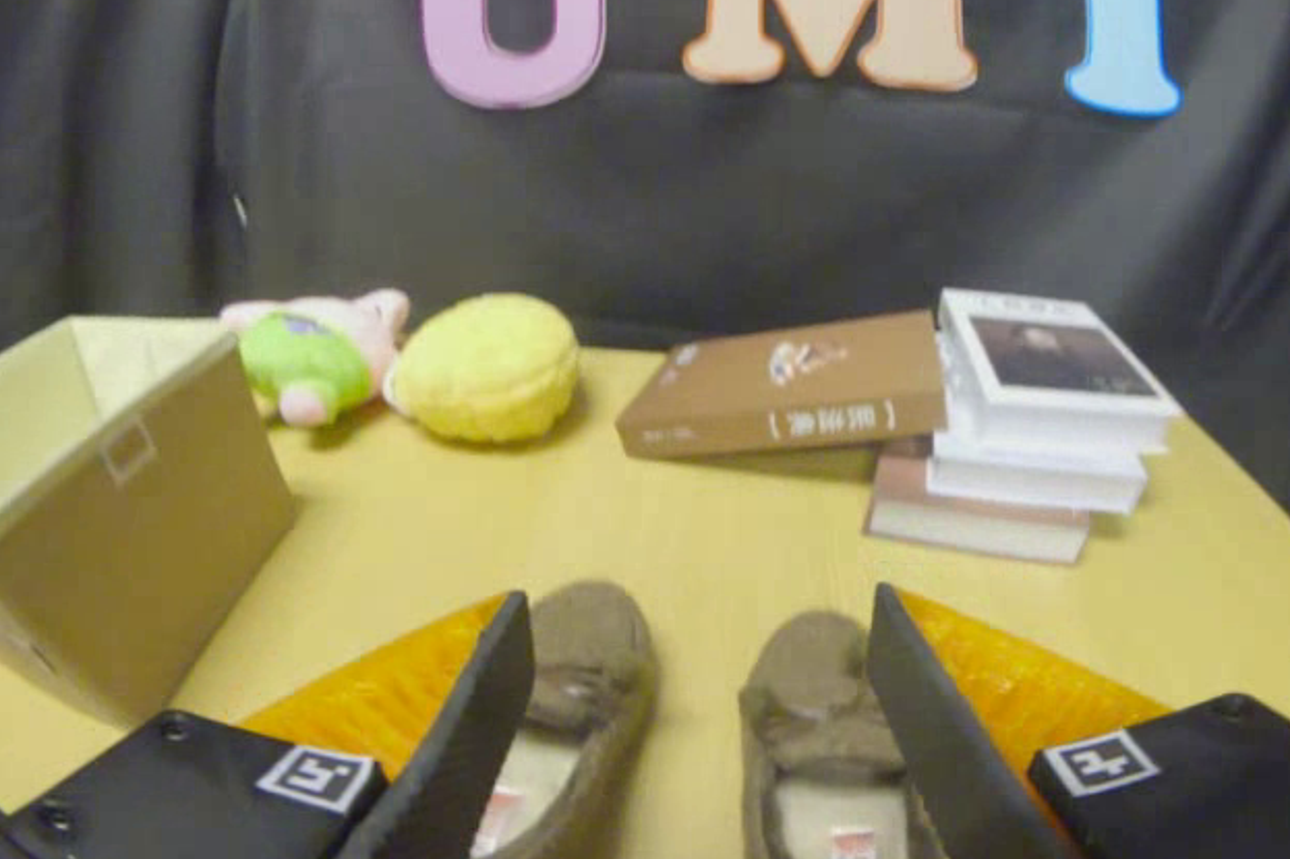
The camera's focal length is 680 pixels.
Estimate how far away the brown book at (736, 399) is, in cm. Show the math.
Physical span ≈ 25.8 cm
Edge pixels: (620, 416), (940, 370)
Span in the image = sqrt((940 - 620)^2 + (416 - 370)^2) = 323 px
Distance from the camera = focal length * physical span / span in the image = 680 * 25.8 / 323 = 54.3 cm
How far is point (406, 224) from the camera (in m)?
0.869
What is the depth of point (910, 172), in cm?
76.6
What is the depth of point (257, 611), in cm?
33.6
